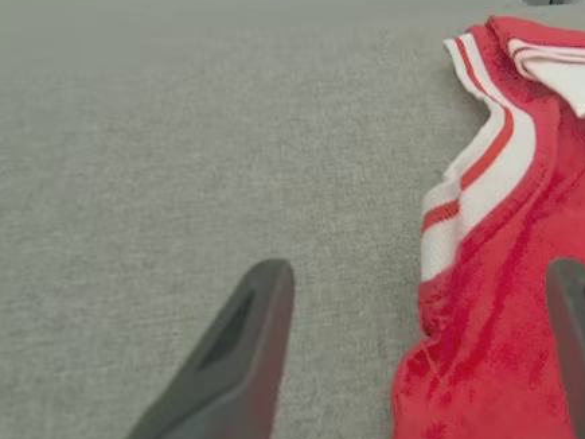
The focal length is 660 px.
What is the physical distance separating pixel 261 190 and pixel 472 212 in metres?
0.080

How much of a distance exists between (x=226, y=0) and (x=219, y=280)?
474 millimetres

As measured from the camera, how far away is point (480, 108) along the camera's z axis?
0.757 feet

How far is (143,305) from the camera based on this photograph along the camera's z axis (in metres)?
0.180

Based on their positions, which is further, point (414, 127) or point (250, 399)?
point (414, 127)

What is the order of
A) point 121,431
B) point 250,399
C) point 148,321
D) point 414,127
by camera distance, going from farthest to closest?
point 414,127 → point 148,321 → point 121,431 → point 250,399

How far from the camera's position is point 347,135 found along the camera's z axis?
0.759ft

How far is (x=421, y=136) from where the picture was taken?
0.731ft

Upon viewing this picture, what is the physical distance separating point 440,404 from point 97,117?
7.22 inches

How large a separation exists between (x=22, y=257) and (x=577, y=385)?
0.542 feet

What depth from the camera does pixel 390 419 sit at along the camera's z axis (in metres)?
0.142

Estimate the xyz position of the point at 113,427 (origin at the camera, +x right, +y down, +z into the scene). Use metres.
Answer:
(-0.038, 0.046, 0.153)

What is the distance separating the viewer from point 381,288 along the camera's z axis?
171 millimetres

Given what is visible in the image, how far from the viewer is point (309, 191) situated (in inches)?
8.18

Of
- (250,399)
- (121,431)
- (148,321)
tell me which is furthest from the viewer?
(148,321)

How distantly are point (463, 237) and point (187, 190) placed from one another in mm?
100

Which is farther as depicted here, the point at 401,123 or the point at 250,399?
the point at 401,123

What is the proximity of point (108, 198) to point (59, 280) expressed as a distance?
3.5 cm

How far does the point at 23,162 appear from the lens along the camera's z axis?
0.806 ft

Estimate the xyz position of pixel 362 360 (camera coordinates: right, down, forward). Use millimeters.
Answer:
(17, 34, 155)

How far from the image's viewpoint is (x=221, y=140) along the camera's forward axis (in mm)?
239

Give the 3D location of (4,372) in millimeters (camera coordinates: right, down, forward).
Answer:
(-66, 36, 171)
